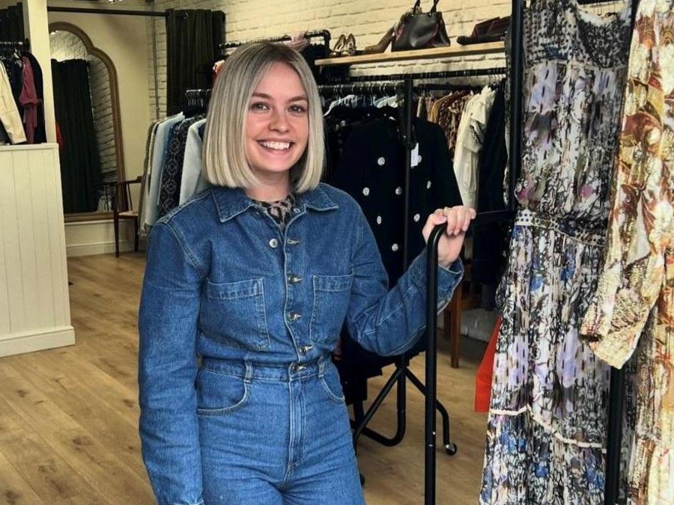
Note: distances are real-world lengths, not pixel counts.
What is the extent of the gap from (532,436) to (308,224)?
2.12ft

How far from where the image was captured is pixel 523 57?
5.13ft

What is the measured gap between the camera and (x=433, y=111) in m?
4.26

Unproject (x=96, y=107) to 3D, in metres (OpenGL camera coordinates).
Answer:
(-2.32, 1.41, -7.79)

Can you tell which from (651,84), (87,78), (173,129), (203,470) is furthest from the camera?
(87,78)

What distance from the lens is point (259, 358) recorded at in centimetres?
147

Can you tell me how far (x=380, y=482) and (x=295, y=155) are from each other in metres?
1.78

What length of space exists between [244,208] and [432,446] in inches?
21.5

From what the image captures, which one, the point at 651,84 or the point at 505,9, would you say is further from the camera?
the point at 505,9

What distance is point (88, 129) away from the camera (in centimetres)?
771

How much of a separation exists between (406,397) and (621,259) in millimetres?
2569

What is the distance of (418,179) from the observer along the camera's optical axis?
113 inches

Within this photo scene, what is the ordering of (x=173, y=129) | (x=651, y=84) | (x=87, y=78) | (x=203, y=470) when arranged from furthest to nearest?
(x=87, y=78) > (x=173, y=129) > (x=203, y=470) > (x=651, y=84)

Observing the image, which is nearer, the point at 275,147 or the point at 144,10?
the point at 275,147

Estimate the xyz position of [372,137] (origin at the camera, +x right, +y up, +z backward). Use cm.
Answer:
(12, 40, -280)

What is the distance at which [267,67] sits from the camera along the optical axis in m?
1.45

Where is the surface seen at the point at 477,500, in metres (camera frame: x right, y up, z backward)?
(0.48, -0.86, -2.80)

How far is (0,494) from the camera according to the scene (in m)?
2.85

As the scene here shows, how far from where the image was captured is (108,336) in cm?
489

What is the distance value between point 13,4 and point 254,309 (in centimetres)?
672

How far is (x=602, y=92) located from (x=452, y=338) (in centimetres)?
285

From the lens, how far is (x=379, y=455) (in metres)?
3.16

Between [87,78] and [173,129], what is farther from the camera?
[87,78]
